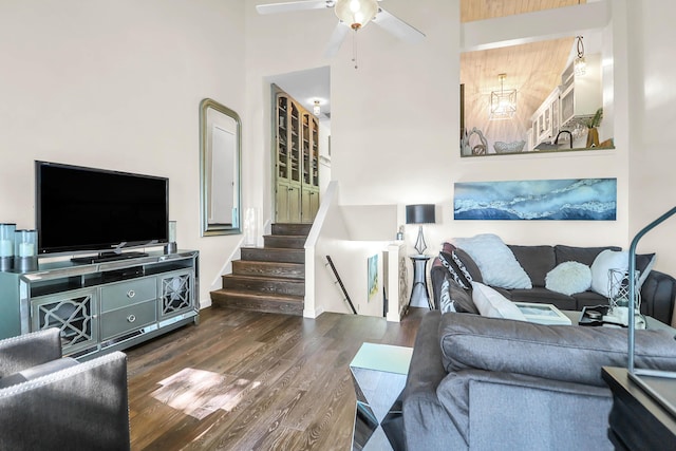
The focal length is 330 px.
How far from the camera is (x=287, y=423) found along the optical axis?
70.7 inches

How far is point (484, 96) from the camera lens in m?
6.86

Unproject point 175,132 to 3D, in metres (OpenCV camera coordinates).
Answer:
(-1.86, -1.07, 3.74)

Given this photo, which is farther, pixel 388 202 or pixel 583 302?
pixel 388 202

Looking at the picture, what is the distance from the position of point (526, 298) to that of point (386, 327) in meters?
1.40

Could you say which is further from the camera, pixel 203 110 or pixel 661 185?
pixel 203 110

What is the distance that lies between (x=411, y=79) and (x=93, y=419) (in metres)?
4.73

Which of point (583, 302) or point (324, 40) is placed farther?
point (324, 40)

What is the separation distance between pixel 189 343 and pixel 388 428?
2350 millimetres

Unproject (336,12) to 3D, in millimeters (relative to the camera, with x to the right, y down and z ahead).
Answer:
(-13, -1762, 2689)

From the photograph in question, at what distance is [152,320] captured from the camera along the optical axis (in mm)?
2941

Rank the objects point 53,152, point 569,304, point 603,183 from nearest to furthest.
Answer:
point 53,152 → point 569,304 → point 603,183

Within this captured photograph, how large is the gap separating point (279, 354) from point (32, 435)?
1.77 metres

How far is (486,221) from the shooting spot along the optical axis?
4.29 m

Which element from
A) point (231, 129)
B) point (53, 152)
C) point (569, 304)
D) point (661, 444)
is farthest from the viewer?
point (231, 129)

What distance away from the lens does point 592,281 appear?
327 cm

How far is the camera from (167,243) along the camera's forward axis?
338cm

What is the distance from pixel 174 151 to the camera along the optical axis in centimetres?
373

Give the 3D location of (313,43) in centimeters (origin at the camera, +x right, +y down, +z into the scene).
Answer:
(-37, -272, 487)

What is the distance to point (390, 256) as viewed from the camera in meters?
3.72

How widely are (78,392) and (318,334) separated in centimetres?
216

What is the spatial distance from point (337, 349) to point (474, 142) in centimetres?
596

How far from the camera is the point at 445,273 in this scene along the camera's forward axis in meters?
2.86
